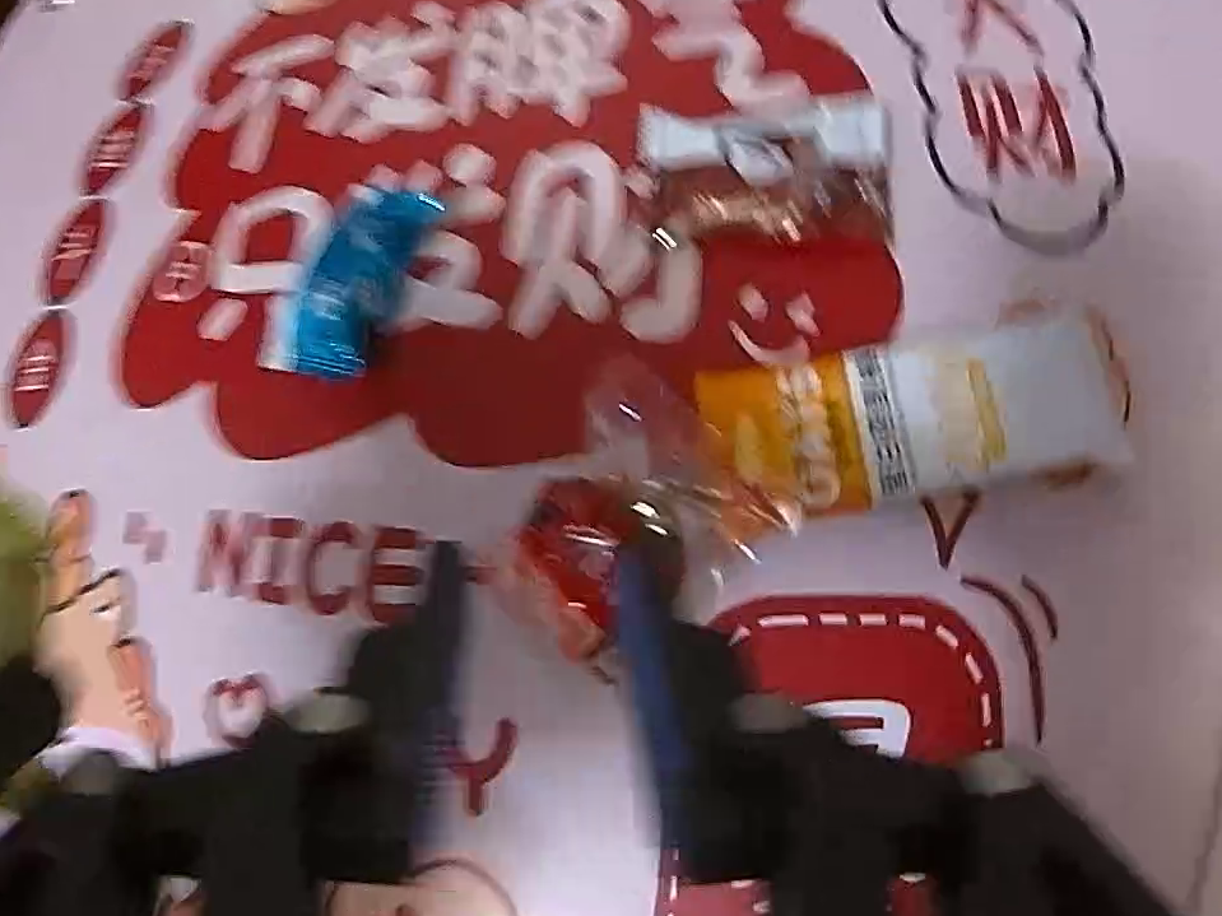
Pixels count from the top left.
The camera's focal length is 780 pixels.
1. From the camera's view, the space between the orange-white packet at (915, 422) and the blue packet at (354, 282) lies on which side of the orange-white packet at (915, 422), right or left?
left
2. If the gripper ignored the item closer to the image's top edge, which of the orange-white packet at (915, 422) or the red candy at (577, 587) would it pick?
the red candy
3. Which horizontal direction in the image must a gripper holding the red candy at (577, 587) go to deliver it to the orange-white packet at (915, 422), right or left?
right
4. Suppose the image is rotated so its right edge becomes the top edge. Would the red candy at (577, 587) be below or above the blue packet at (354, 282)?
above
